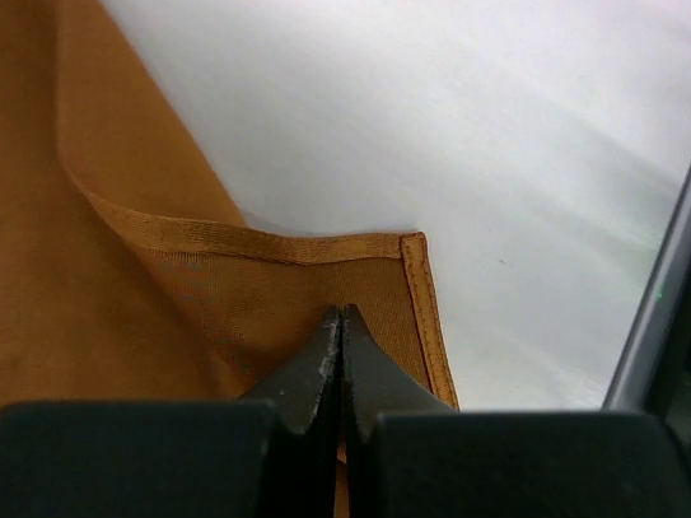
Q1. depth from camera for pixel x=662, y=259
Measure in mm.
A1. 184mm

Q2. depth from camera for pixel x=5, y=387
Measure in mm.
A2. 127mm

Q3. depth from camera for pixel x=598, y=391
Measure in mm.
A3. 172mm

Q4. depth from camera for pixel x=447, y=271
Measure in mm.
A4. 164mm

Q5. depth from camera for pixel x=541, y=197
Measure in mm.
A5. 176mm

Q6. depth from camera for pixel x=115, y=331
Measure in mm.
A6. 137mm

